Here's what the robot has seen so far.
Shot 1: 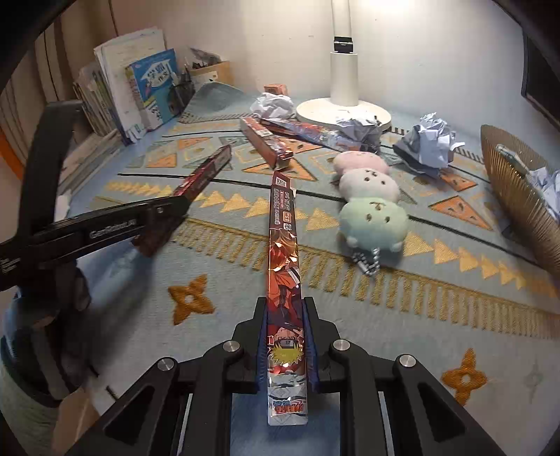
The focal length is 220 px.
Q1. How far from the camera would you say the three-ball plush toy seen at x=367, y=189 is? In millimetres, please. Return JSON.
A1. {"result_mm": 146}

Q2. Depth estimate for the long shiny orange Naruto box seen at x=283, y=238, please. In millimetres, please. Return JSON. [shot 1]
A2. {"result_mm": 139}

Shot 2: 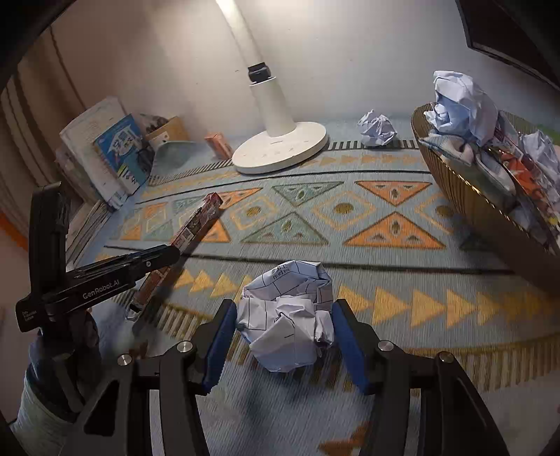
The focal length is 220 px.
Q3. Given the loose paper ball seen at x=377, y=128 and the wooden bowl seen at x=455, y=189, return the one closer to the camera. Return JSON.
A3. {"result": "wooden bowl"}

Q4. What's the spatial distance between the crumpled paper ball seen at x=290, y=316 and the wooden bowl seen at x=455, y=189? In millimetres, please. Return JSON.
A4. {"result_mm": 118}

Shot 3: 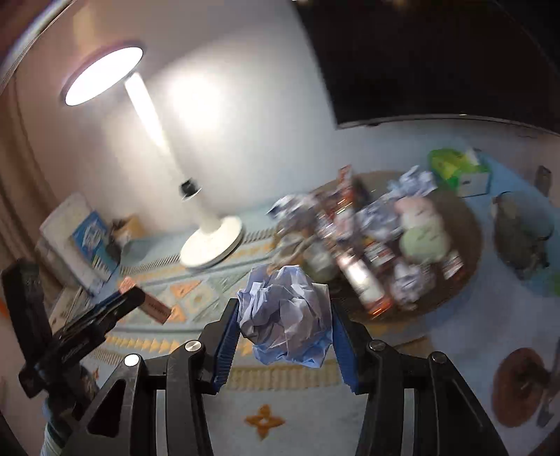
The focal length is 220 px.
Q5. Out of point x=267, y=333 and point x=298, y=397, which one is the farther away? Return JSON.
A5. {"result": "point x=298, y=397"}

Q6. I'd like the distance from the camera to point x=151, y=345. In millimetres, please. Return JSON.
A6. {"result_mm": 299}

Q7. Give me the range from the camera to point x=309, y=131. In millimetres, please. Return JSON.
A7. {"result_mm": 400}

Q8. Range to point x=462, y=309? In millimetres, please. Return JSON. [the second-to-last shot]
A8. {"result_mm": 104}

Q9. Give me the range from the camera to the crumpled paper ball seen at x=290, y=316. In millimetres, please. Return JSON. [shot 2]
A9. {"result_mm": 96}

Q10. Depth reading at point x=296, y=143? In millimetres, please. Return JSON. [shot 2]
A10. {"result_mm": 288}

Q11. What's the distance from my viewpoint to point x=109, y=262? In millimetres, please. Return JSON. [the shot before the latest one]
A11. {"result_mm": 179}

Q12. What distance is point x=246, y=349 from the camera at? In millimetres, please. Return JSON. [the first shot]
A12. {"result_mm": 78}

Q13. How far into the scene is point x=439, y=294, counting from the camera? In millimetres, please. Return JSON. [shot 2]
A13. {"result_mm": 117}

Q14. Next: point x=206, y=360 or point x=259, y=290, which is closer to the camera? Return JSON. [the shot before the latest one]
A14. {"result": "point x=206, y=360"}

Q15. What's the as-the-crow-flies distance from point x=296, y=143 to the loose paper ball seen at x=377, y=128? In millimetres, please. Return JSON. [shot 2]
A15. {"result_mm": 118}

